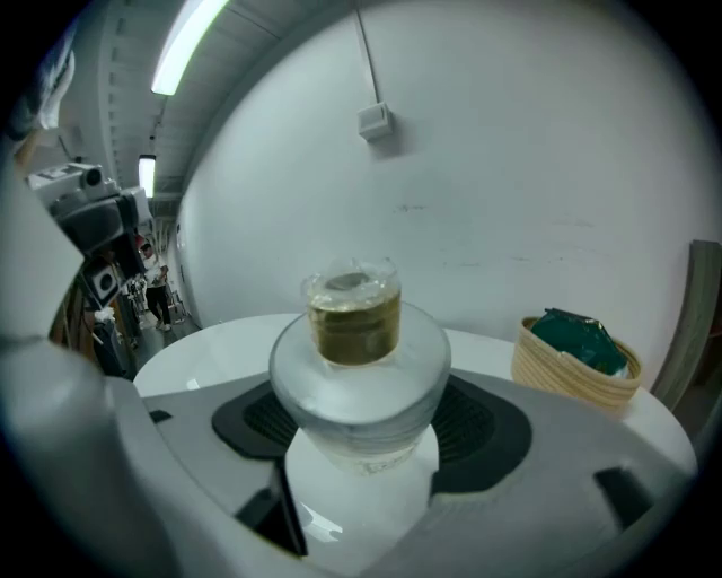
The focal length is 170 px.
Of the white oval table seen at (214, 343) and point (236, 281), the one sitting further away is point (236, 281).
Of point (290, 204) and point (376, 128), the one sitting further away is point (290, 204).
Of point (327, 207) and point (447, 198), the one sitting further away is point (327, 207).
Of point (511, 359) and point (474, 281), the one sitting further away is point (474, 281).
The white oval table seen at (214, 343) lies at a distance from point (290, 204) of about 58.1 centimeters.
Measured point to point, point (474, 281) and point (327, 207) are 50.3 centimeters apart.
